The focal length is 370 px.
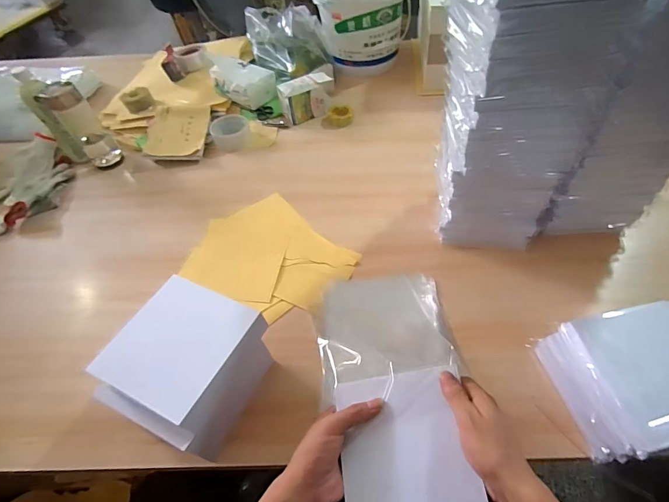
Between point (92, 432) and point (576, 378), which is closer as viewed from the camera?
point (576, 378)

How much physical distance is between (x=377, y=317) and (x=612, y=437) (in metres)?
0.337

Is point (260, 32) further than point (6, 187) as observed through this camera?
Yes

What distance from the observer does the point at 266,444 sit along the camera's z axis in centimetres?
56.2

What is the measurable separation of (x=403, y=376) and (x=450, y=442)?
87 mm

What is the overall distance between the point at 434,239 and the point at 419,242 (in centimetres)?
2.8

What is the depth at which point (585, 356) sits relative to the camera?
1.415ft

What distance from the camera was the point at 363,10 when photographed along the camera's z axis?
3.139ft

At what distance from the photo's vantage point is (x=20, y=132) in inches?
43.36

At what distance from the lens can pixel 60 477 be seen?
93.3cm

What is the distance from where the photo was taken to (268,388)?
1.882 ft

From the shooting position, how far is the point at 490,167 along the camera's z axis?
527 mm

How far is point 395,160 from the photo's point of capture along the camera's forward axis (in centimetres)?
89.7

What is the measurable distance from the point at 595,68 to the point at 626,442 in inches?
16.63

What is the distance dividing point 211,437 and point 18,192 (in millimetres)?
787

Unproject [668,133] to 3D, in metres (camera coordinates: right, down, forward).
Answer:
(0.499, -0.176, 0.504)

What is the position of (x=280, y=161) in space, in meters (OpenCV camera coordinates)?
(-0.127, -0.223, 0.933)

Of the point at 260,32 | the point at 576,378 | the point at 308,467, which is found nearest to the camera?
the point at 308,467

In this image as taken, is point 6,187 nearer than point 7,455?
No

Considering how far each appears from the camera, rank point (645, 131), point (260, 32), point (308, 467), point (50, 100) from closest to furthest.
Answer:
1. point (308, 467)
2. point (645, 131)
3. point (50, 100)
4. point (260, 32)

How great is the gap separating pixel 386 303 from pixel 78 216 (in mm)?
706

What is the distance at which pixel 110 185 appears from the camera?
3.012ft

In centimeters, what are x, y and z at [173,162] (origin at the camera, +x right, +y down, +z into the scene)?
(-37.8, -21.4, 92.9)
